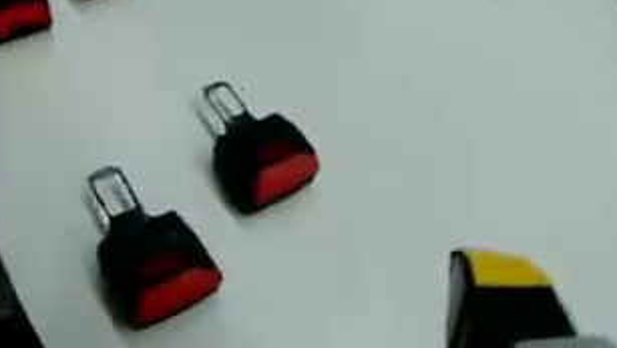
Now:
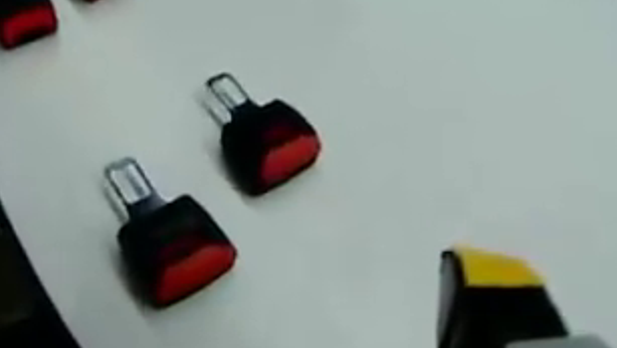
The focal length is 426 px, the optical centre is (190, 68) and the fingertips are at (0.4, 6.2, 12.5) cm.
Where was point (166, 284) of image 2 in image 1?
[145, 306]
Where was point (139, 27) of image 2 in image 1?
[138, 27]
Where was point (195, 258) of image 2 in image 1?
[177, 280]
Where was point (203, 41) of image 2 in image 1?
[203, 46]
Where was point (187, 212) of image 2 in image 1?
[173, 230]
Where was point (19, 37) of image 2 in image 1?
[11, 31]
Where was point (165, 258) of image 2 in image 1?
[146, 278]
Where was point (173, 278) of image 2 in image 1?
[153, 300]
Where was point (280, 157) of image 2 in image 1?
[275, 176]
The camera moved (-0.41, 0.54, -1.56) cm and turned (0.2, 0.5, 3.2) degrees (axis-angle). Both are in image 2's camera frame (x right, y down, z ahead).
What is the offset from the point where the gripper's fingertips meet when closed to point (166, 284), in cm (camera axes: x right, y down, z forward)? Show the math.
Match in image 1: (145, 306)
Lens distortion: too large to triangulate
Depth by eye ~ 18.7 cm
Right of the camera ~ -1.1 cm
Down from the camera ~ 10.4 cm
Offset = (right, down, depth) - fingertips = (-1.1, 10.4, 18.7) - (0.4, 6.2, 12.5) = (-1.5, 4.2, 6.2) cm
Between the fingers? no
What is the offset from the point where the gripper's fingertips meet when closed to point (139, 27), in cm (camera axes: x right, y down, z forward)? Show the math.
Match in image 1: (138, 27)
Lens distortion: small
Corrected for the turn = (138, 27) rotated by (-0.2, -0.5, -3.2) degrees = (132, 32)
Parallax in x = 132 - 139 = -7 px, too small to triangulate
Depth by eye ~ 35.2 cm
Right of the camera = (x - centre x) * depth / focal length = (139 - 190) * 35.2 / 426 = -4.2 cm
Down from the camera = (y - centre y) * depth / focal length = (27 - 68) * 35.2 / 426 = -3.4 cm
Offset = (right, down, depth) - fingertips = (-4.2, -3.4, 35.2) - (0.4, 6.2, 12.5) = (-4.6, -9.6, 22.7) cm
Between the fingers? no
